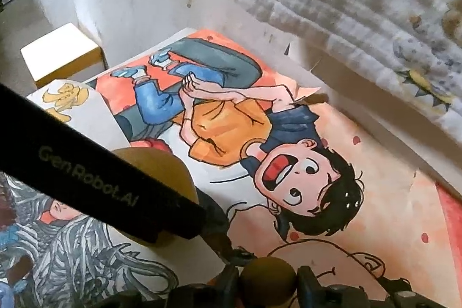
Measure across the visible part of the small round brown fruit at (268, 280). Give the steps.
Actual size ~ 2.3 cm
Endpoints: (267, 256), (270, 306)
Apparent size = sqrt((270 - 267)**2 + (306 - 256)**2) = 50 px
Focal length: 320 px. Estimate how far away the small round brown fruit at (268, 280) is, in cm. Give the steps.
Depth = focal length * actual size / apparent size = 320 * 2.3 / 50 = 14.7 cm
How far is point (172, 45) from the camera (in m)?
0.303
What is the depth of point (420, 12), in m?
0.129
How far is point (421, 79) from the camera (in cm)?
15.2
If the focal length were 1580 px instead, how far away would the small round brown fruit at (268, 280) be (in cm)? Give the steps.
Depth = focal length * actual size / apparent size = 1580 * 2.3 / 50 = 72.7 cm
